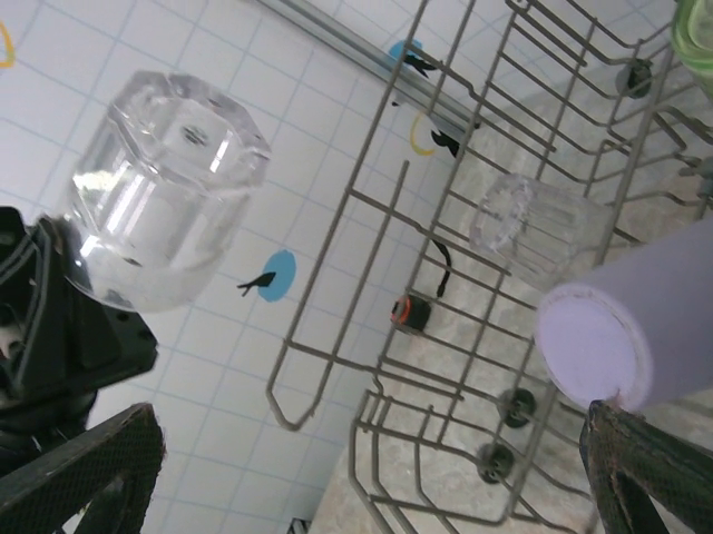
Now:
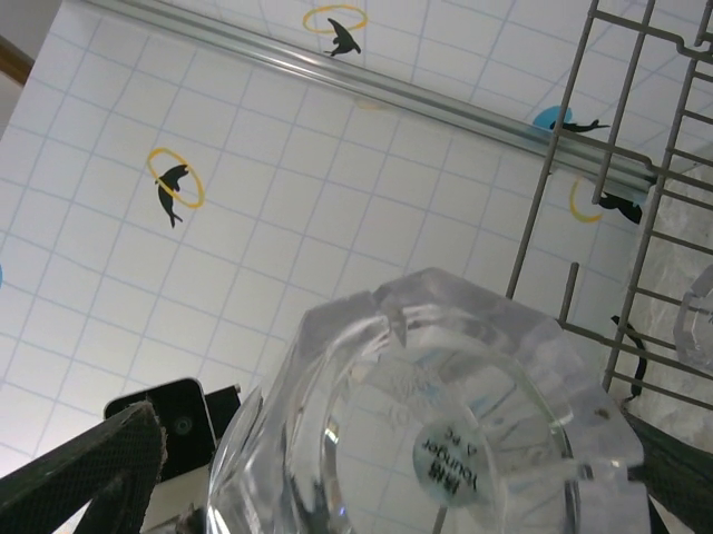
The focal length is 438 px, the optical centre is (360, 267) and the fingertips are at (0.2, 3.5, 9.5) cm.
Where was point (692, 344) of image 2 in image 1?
[480, 235]
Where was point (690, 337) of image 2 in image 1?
[479, 231]
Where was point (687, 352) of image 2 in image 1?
[476, 241]
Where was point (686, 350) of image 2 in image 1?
[476, 240]
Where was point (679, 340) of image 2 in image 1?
[472, 234]
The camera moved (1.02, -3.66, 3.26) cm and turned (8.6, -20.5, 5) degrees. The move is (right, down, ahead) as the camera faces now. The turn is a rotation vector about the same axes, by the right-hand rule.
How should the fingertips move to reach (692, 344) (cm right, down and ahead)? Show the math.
Same point in image 1: (480, 235)
Lens distortion: small
Corrected for the turn = (480, 235) rotated by (-8.6, 20.5, -5) degrees = (675, 282)
Parallax in y = 282 − 344 = -62 px
Pixels from centre = 282 − 267 = 15 px
Depth = (focal length × move down − pixels from centre × move ahead) ÷ parallax = (438 × (-3.66) − 15 × 3.26) ÷ (-62) = (-1603.08 − 48.9) ÷ (-62) = -1651.98 ÷ (-62) = 26.6 cm
Right of the camera ≈ 20.5 cm
Down from the camera ≈ 4.7 cm
From the fingertips = (right, down, depth) − fingertips = (20.5, 4.7, 26.6) − (0.2, 3.5, 9.5) = (20.3, 1.2, 17.1) cm
Between the fingers? no
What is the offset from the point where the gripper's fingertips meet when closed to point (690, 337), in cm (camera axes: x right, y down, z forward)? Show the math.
Same point in image 1: (479, 231)
Lens distortion: small
Corrected for the turn = (479, 231) rotated by (-8.6, 20.5, -5) degrees = (672, 277)
Parallax in y = 277 − 337 = -60 px
Pixels from centre = 277 − 267 = 10 px
Depth = (focal length × move down − pixels from centre × move ahead) ÷ parallax = (438 × (-3.66) − 10 × 3.26) ÷ (-60) = (-1603.08 − 32.6) ÷ (-60) = -1635.68 ÷ (-60) = 27.3 cm
Right of the camera ≈ 20.9 cm
Down from the camera ≈ 4.4 cm
From the fingertips = (right, down, depth) − fingertips = (20.9, 4.4, 27.3) − (0.2, 3.5, 9.5) = (20.7, 0.9, 17.8) cm
Between the fingers? no
